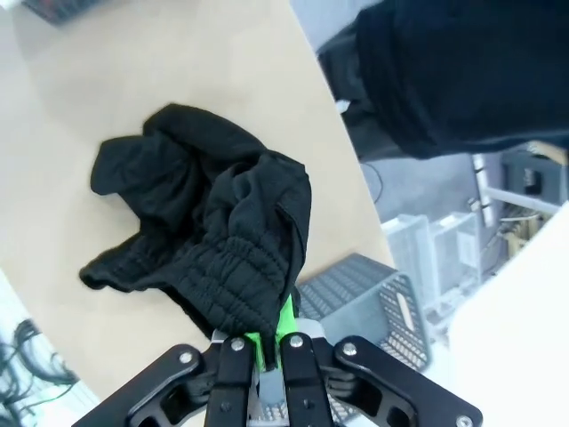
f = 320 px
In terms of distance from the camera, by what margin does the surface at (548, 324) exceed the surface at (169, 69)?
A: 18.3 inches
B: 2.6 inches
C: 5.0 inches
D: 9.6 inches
A: 18.3 inches
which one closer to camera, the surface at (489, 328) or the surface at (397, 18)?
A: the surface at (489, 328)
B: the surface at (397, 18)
B: the surface at (397, 18)
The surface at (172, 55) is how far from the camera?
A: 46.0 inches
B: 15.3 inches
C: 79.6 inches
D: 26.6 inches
B: 15.3 inches
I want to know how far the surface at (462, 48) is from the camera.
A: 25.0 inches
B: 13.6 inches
B: 13.6 inches
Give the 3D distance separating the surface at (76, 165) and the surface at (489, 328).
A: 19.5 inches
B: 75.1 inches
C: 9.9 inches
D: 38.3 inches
D: 38.3 inches
